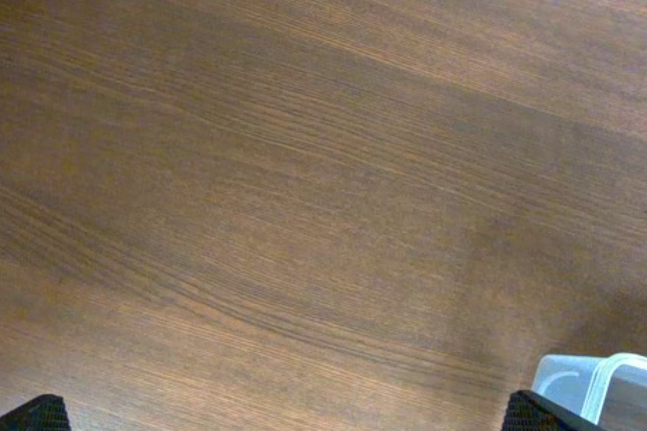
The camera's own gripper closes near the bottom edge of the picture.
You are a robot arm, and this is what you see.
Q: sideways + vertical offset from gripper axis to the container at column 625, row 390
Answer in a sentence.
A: The sideways and vertical offset from the gripper's axis to the container at column 625, row 390 is 0.293 metres to the right and 0.210 metres down.
